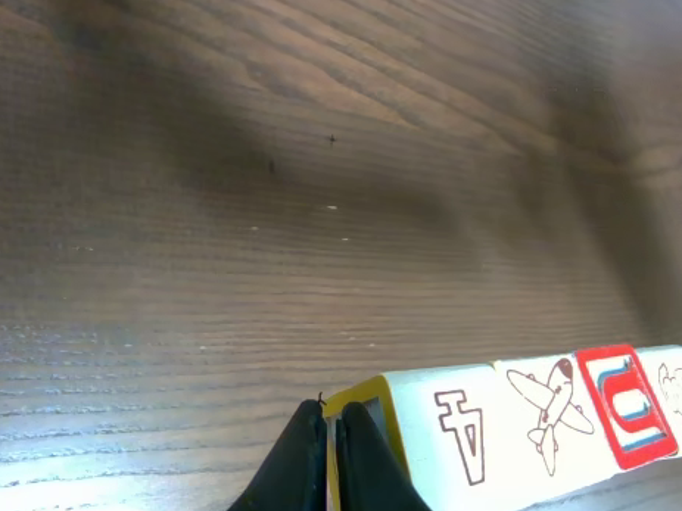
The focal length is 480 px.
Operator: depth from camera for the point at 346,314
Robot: About 24.9 cm.
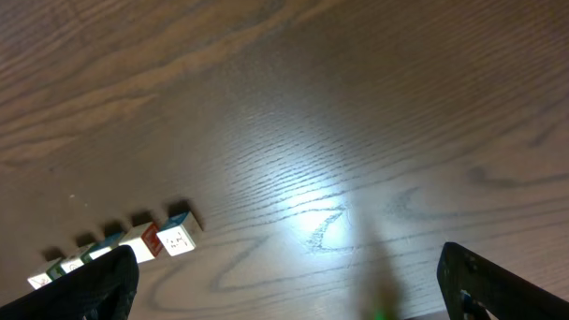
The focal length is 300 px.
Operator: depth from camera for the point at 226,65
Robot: About 26.7 cm.
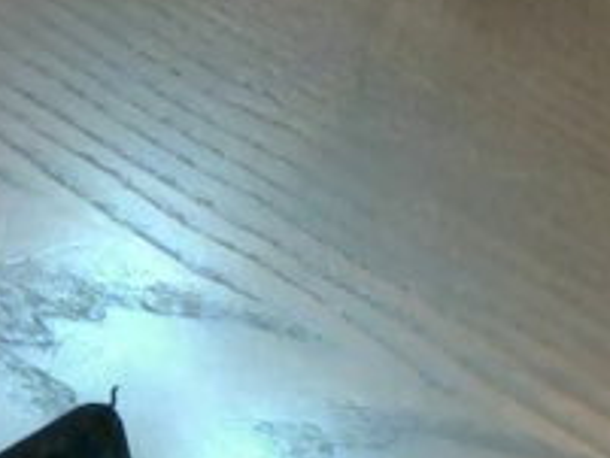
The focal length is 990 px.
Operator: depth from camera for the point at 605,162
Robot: About 27.8 cm.
